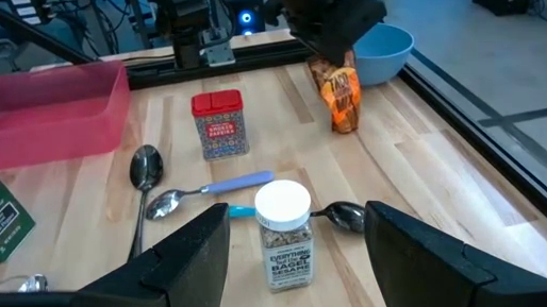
How far is the spot at (214, 107) from where the picture was taken? (Unit: m) -> 0.44
Quick one: depth of the spot at (366, 122)? (Unit: m) -> 0.53
Need depth of the spot at (61, 9) from the camera. (Unit: m) -> 1.52
Depth of the spot at (450, 7) minus depth of the spot at (102, 28)? (Unit: m) -> 1.62
farther from camera: the spot at (388, 288) or the spot at (459, 23)? -> spot at (459, 23)
